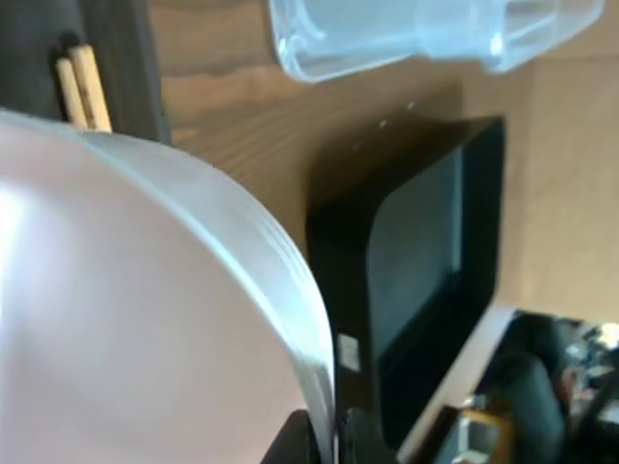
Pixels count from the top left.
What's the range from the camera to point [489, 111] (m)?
approximately 0.56 metres
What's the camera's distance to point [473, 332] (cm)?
approximately 48 centimetres
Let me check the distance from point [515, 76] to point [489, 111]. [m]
approximately 0.11 metres
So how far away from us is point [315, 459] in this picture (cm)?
approximately 7 centimetres
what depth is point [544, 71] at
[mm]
approximately 729 millimetres
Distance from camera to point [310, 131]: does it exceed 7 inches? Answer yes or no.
yes
